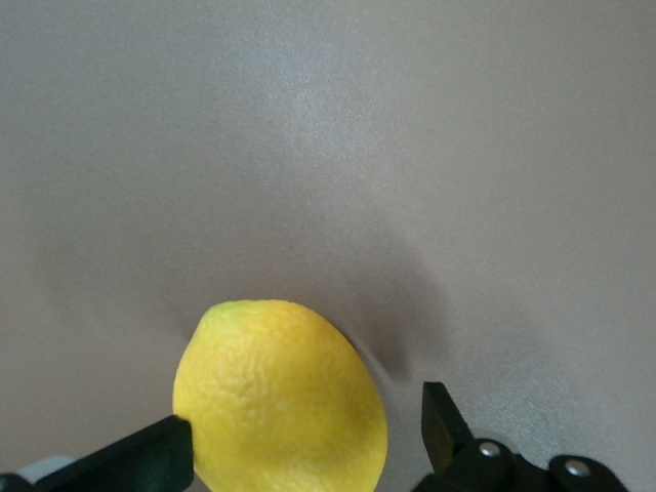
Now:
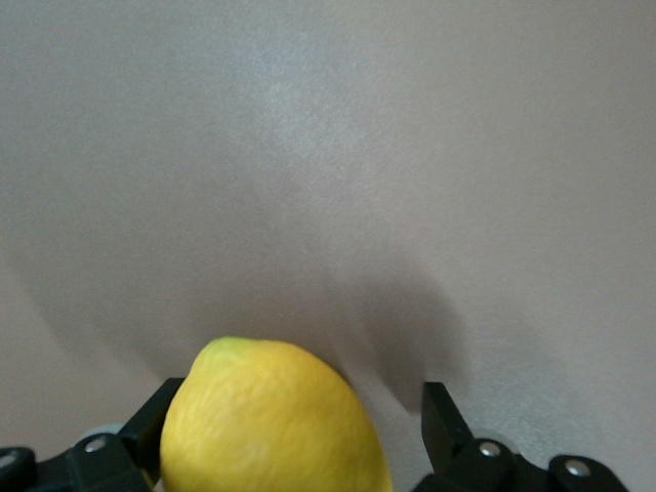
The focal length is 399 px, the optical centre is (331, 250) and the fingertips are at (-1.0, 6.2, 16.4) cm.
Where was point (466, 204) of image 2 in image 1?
[478, 202]
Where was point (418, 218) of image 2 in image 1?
[433, 215]
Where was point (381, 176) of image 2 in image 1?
[399, 176]
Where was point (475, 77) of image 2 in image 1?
[487, 84]
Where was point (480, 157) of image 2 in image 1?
[490, 158]
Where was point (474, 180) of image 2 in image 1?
[484, 180]
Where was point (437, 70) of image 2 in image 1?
[451, 77]
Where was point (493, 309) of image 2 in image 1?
[500, 298]
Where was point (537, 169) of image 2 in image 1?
[544, 170]
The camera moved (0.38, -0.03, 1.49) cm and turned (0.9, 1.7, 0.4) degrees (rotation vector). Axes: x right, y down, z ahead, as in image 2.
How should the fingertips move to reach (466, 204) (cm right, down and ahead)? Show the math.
Match in image 1: (478, 202)
Lens distortion: small
Corrected for the turn = (478, 202) rotated by (-0.9, -1.7, -0.4) degrees = (464, 208)
Shift in y = 208 − 204 = 4 px, too small to triangulate
Estimated depth ≈ 14.8 cm
Right of the camera = (x − centre x) × depth ÷ focal length = (466 − 331) × 14.8 ÷ 399 = 5.0 cm
Down from the camera = (y − centre y) × depth ÷ focal length = (204 − 250) × 14.8 ÷ 399 = -1.7 cm
Offset = (right, down, depth) − fingertips = (5.0, -1.7, 14.8) − (-1.0, 6.2, 16.4) = (6.0, -7.9, -1.6) cm
Would the fingertips close on that exact spot? no
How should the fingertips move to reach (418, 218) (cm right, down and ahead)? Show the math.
Match in image 1: (433, 215)
Lens distortion: small
Corrected for the turn = (433, 215) rotated by (-0.9, -1.7, -0.4) degrees = (420, 221)
Shift in y = 221 − 218 = 3 px, too small to triangulate
Estimated depth ≈ 14.9 cm
Right of the camera = (x − centre x) × depth ÷ focal length = (418 − 331) × 14.9 ÷ 399 = 3.2 cm
Down from the camera = (y − centre y) × depth ÷ focal length = (218 − 250) × 14.9 ÷ 399 = -1.2 cm
Offset = (right, down, depth) − fingertips = (3.2, -1.2, 14.9) − (-1.0, 6.2, 16.4) = (4.2, -7.4, -1.5) cm
Would the fingertips close on that exact spot? no
